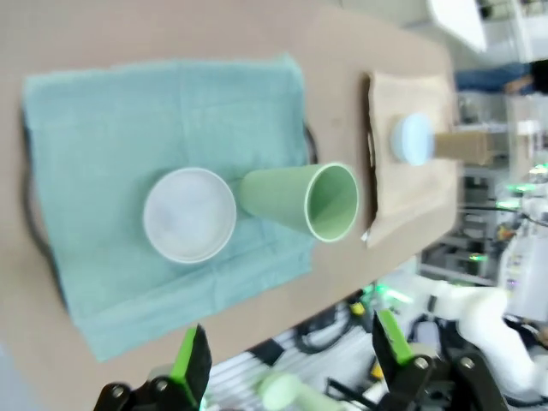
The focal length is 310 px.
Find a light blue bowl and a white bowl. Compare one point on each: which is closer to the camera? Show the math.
Light blue bowl: pixel (413, 140), depth ≈ 62.9 cm
White bowl: pixel (189, 217), depth ≈ 39.8 cm
Depths: 39.8 < 62.9
Closer to the camera: white bowl
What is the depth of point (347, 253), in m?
0.667
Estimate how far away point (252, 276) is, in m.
0.512
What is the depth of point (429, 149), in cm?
67.2
